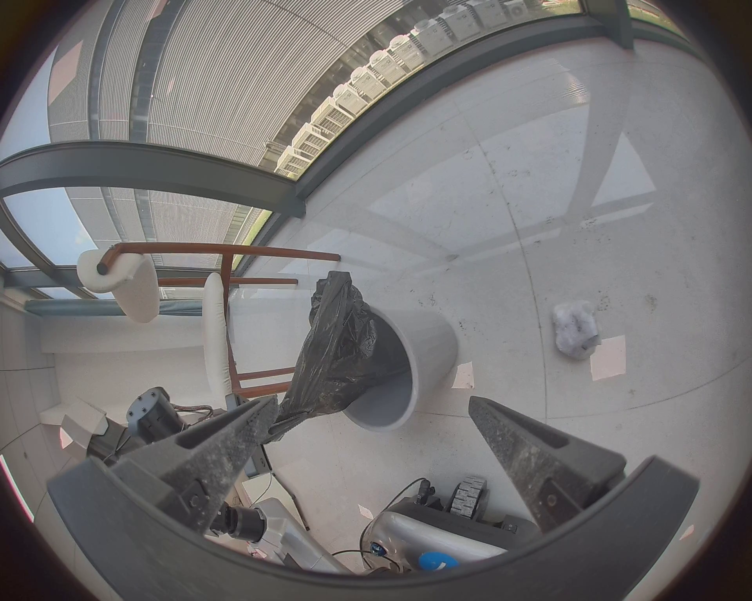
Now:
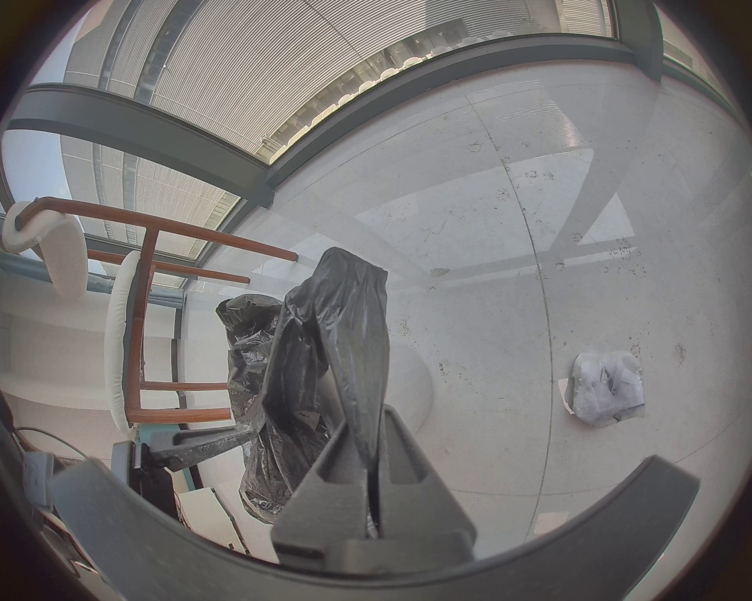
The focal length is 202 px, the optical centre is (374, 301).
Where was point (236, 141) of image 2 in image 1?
[264, 166]
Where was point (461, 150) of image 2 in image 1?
[457, 158]
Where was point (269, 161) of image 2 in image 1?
[295, 177]
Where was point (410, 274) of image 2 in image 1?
[431, 261]
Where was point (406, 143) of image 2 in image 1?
[413, 154]
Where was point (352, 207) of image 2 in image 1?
[379, 213]
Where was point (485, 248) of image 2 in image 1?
[482, 236]
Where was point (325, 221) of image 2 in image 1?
[358, 226]
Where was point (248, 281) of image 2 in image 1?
[296, 282]
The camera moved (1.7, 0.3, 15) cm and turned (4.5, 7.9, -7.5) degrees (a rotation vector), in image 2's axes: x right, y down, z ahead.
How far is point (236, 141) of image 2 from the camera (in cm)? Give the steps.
Same point in image 1: (264, 166)
Lens distortion: too large to triangulate
Estimated depth ≈ 52.8 cm
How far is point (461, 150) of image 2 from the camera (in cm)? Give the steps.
Same point in image 1: (457, 158)
Lens distortion: too large to triangulate
Estimated depth ≈ 32.8 cm
